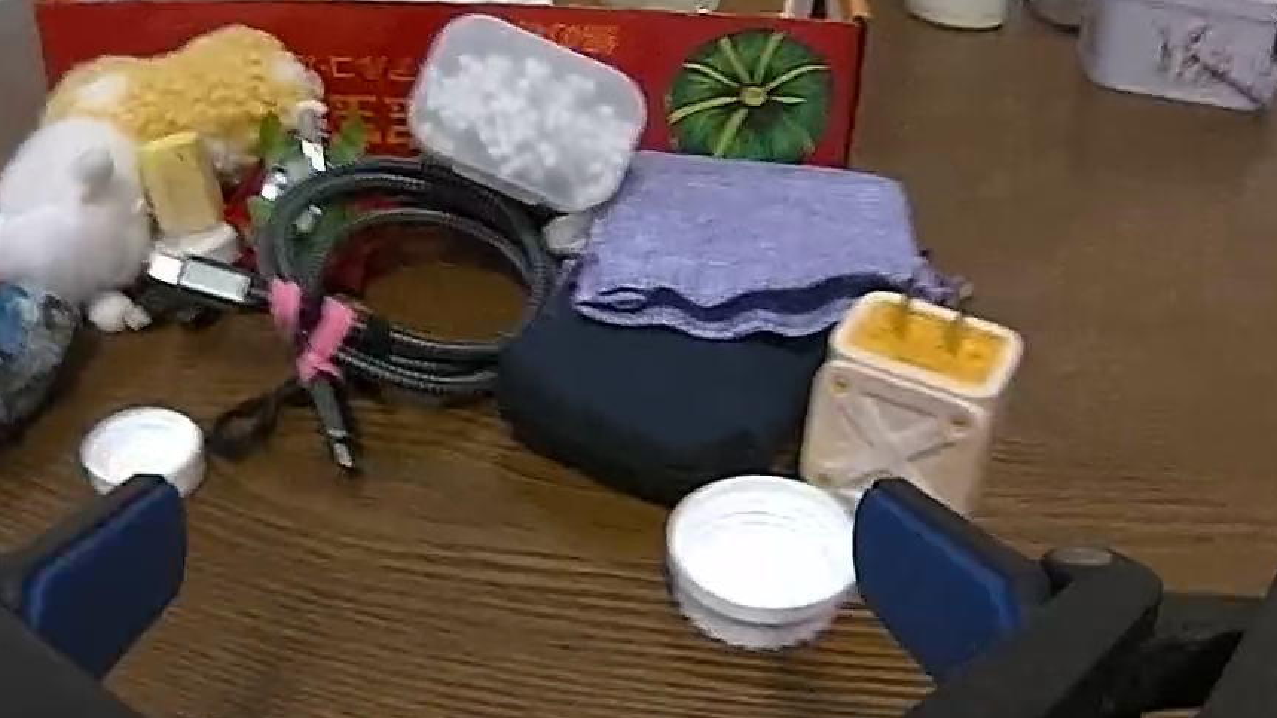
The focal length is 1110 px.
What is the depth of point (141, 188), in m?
0.336
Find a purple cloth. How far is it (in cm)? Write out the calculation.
Pixel: (747, 263)
Edges: (578, 237), (935, 269)
Apparent size = sqrt((935 - 578)**2 + (269 - 237)**2) = 358 px
True size ~ 9.6 cm
Depth = focal length * true size / apparent size = 1110 * 9.6 / 358 = 29.8 cm
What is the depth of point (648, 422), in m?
0.246
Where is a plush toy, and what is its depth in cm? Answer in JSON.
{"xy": [107, 182], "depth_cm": 31.8}
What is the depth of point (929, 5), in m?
0.598
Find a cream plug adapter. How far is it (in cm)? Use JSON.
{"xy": [910, 397], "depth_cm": 21.5}
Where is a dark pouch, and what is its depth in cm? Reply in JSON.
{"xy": [642, 397], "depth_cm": 25.1}
